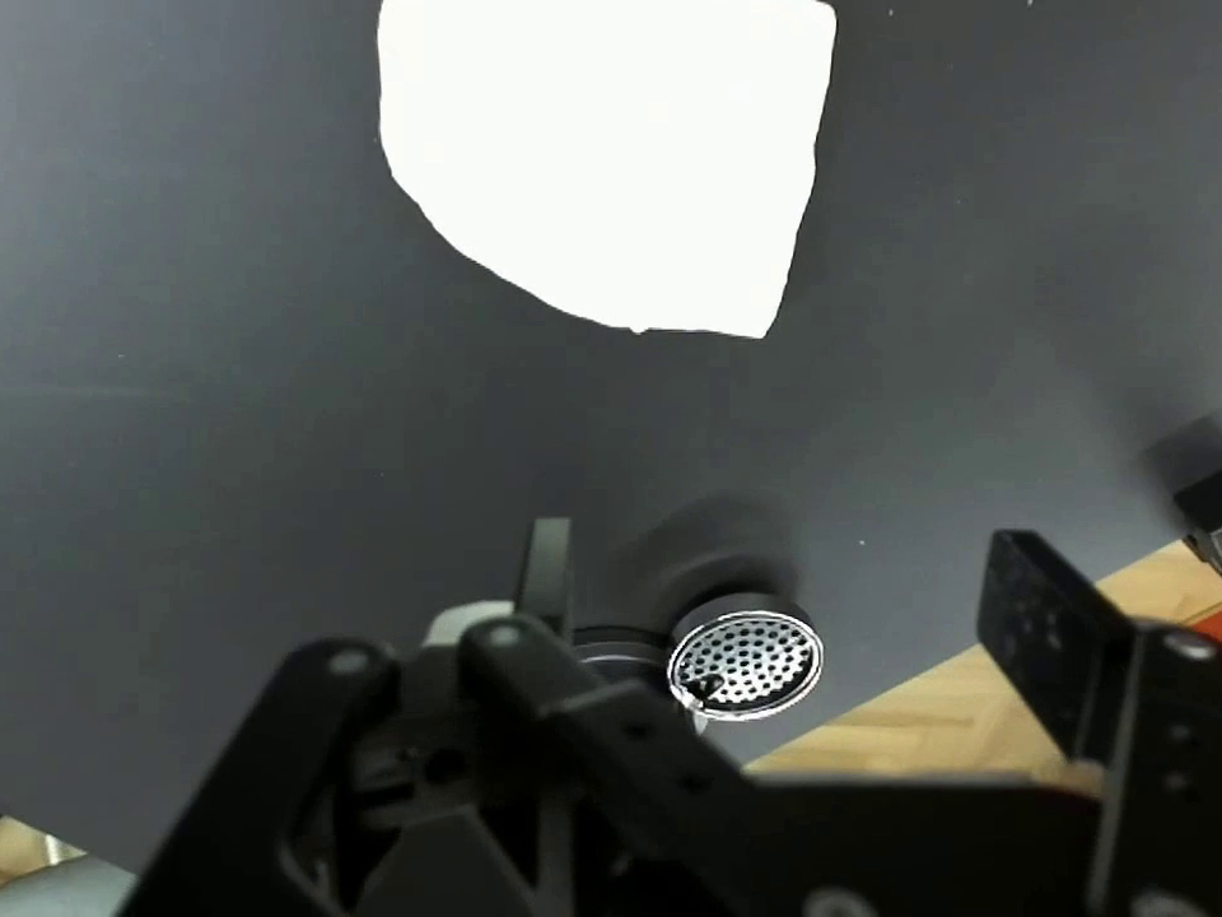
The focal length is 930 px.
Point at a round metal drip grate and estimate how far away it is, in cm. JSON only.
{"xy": [747, 664], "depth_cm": 54.2}
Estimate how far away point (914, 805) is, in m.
0.093
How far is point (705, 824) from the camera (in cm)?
8.0
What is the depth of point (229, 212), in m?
0.392
